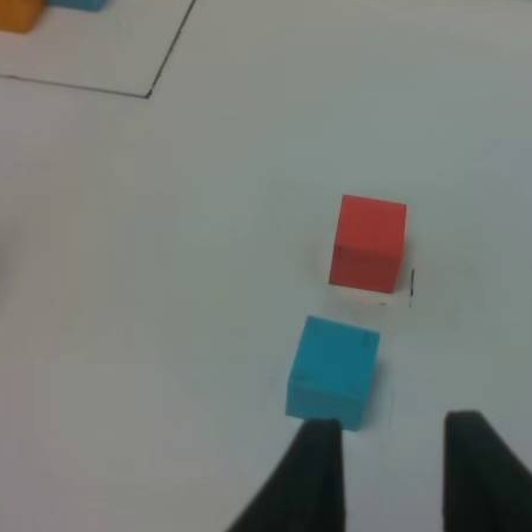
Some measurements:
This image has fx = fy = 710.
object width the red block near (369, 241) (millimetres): 39
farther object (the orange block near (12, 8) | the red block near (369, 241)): orange block
